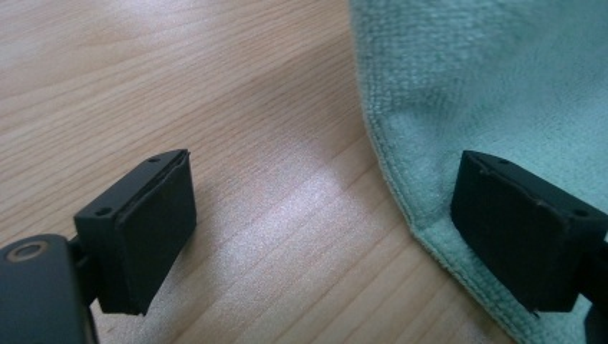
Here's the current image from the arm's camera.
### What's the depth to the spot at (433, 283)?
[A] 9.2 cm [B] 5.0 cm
A

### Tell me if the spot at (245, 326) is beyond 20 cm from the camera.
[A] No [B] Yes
A

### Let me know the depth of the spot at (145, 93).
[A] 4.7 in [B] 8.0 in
A

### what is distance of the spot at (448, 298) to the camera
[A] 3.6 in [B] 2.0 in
A

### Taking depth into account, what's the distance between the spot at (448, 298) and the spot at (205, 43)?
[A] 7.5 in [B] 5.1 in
B

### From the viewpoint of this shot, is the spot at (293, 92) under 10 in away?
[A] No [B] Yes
B

